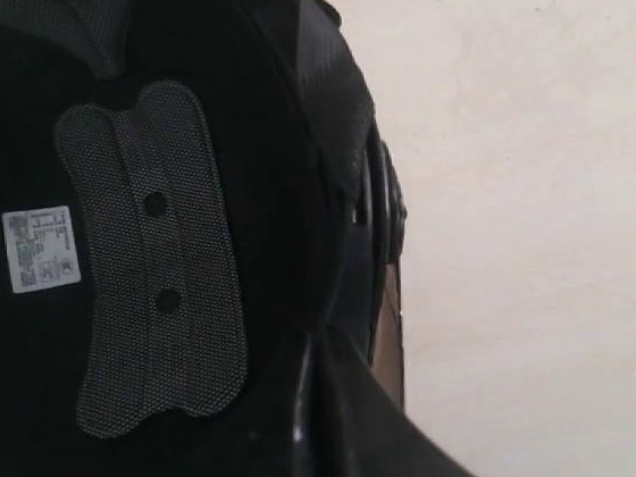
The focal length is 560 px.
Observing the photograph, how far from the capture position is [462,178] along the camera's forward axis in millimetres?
301

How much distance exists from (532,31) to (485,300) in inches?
6.51

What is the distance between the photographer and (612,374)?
0.26m

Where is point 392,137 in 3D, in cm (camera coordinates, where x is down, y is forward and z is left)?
(-5.7, 31.7, -4.2)

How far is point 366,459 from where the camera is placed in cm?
7.1

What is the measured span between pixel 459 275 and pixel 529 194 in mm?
57

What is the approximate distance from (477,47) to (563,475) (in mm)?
230

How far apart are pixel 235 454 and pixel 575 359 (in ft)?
0.75

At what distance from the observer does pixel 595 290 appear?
10.59 inches

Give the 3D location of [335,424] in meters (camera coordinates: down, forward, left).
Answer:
(0.026, 0.081, -0.003)

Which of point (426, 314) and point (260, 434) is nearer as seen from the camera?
point (260, 434)

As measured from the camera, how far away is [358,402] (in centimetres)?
8.6

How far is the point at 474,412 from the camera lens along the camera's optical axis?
0.26 metres

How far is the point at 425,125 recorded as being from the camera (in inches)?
12.47

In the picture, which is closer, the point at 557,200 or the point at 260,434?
the point at 260,434

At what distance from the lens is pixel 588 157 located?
29.3 cm

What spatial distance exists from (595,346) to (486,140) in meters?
0.12

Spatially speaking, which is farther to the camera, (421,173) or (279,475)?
(421,173)

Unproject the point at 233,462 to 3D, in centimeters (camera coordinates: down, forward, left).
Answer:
(2.7, 7.0, 1.0)

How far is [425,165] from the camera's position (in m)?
0.31

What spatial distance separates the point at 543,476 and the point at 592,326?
0.07 m
